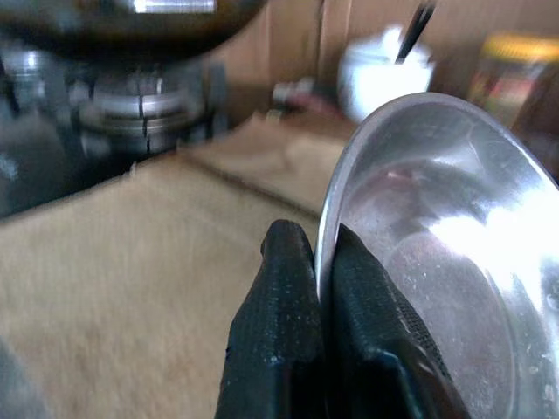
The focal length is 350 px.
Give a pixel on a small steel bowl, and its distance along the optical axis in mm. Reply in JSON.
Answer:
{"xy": [445, 262], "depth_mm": 154}

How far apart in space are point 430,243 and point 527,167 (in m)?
0.053

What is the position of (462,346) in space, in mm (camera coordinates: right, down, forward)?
(72, 57, 140)

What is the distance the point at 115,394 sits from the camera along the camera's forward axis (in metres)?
0.153

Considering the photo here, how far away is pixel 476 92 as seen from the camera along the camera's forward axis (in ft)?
1.214

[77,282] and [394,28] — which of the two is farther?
[394,28]

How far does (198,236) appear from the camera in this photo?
25.3cm

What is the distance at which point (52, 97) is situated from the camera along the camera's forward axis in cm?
44.5

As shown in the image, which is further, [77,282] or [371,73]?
[371,73]

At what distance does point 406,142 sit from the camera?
5.54 inches

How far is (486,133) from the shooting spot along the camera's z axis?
0.481ft

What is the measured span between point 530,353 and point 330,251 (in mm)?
130

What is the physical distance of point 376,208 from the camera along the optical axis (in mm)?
143

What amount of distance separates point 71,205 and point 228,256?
13.5cm

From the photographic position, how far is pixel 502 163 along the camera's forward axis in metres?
0.155

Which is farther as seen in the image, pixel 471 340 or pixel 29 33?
pixel 29 33

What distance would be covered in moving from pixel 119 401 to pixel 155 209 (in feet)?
0.502

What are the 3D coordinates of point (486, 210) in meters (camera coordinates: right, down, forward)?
(0.096, 0.003, 0.163)
